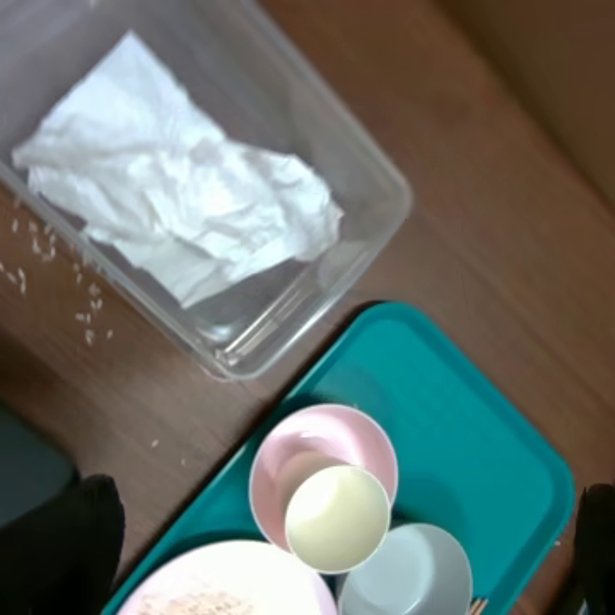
Determine whether the white napkin at 210,207 is within 60 cm of the end-effector fingertips. Reply YES or NO. -> YES
Determine whether the pink bowl at 328,434 is within 16 cm of the end-effector fingertips. Reply YES or NO. -> NO
